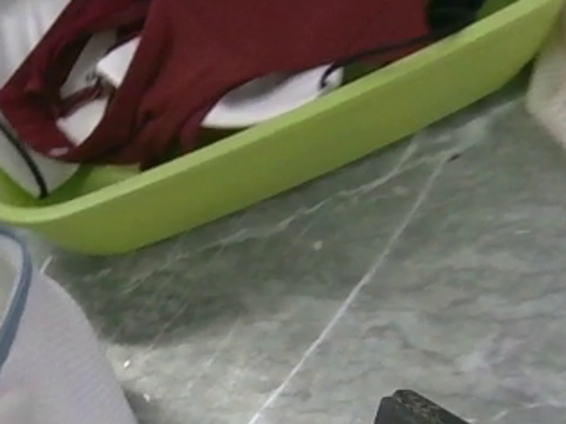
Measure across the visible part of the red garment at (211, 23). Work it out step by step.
True size ≈ 21.9 cm
Endpoints: (54, 23), (424, 23)
Apparent size = 424 - 54 = 370 px
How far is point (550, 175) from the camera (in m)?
0.40
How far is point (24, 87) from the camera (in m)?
0.48
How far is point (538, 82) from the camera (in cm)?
40.7
